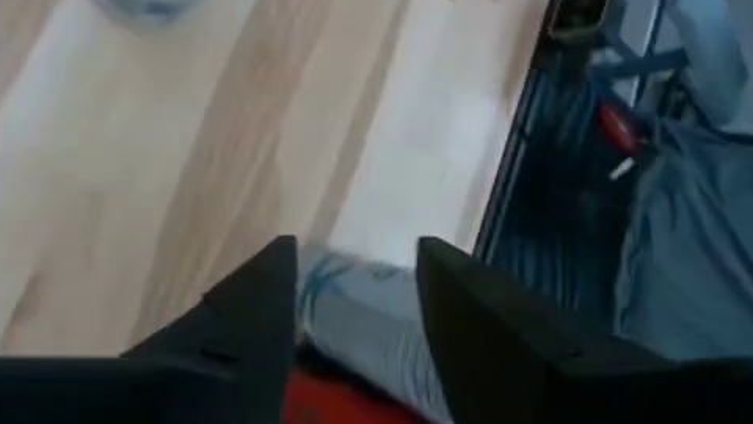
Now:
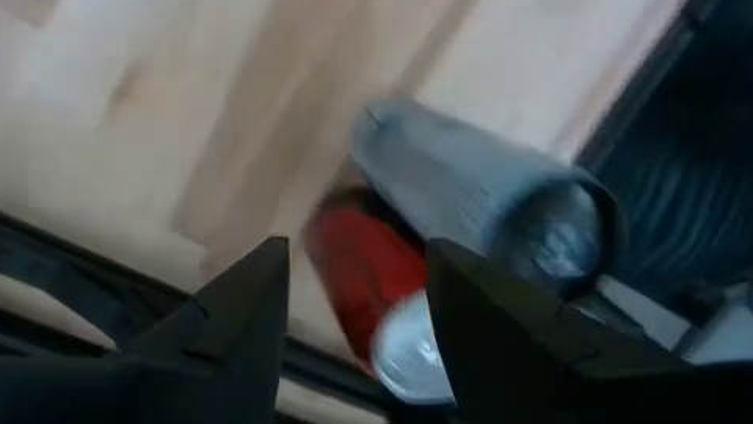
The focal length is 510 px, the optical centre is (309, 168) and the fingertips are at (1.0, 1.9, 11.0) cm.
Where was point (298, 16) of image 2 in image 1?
[210, 184]
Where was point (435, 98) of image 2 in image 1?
[345, 240]
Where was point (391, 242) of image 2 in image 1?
[353, 404]
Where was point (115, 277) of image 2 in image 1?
out of view
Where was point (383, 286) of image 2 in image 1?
out of view
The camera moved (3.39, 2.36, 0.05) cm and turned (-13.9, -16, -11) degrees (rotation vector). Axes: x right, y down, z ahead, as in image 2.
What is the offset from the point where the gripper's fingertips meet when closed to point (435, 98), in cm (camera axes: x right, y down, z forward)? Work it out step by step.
In image 1: (345, 240)
Lens distortion: small
With the camera's turn undone = (345, 240) rotated by (13.9, 16, 11) degrees = (491, 136)
Shift in x = 491 - 435 = 56 px
Pixels from centre = 491 - 309 = 182 px
Depth = (focal length * move right - pixels from centre * move ahead) / shift = (510 * 3.39 - 182 * 0.05) / 56 = (1728.9 - 9.1) / 56 = 1719.8 / 56 = 30.7 cm
Right of the camera = (x - centre x) * depth / focal length = (435 - 309) * 30.7 / 510 = 7.6 cm
Down from the camera = (y - centre y) * depth / focal length = (98 - 168) * 30.7 / 510 = -4.2 cm
From the fingertips = (right, down, depth) - fingertips = (7.6, -4.2, 30.7) - (1.0, 1.9, 11.0) = (6.6, -6.1, 19.7) cm
Is that point where the fingertips would close? no
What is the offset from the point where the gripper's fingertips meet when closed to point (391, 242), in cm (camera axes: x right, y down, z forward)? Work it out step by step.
In image 1: (353, 404)
Lens distortion: small
With the camera's turn undone = (353, 404) rotated by (13.9, 16, 11) degrees = (460, 292)
Shift in x = 460 - 391 = 69 px
Pixels from centre = 460 - 309 = 151 px
Depth = (focal length * move right - pixels from centre * move ahead) / shift = (510 * 3.39 - 151 * 0.05) / 69 = (1728.9 - 7.55) / 69 = 1721.35 / 69 = 24.9 cm
Right of the camera = (x - centre x) * depth / focal length = (391 - 309) * 24.9 / 510 = 4.0 cm
Down from the camera = (y - centre y) * depth / focal length = (242 - 168) * 24.9 / 510 = 3.6 cm
From the fingertips = (right, down, depth) - fingertips = (4.0, 3.6, 24.9) - (1.0, 1.9, 11.0) = (3.0, 1.7, 13.9) cm
Is that point where the fingertips would close? no
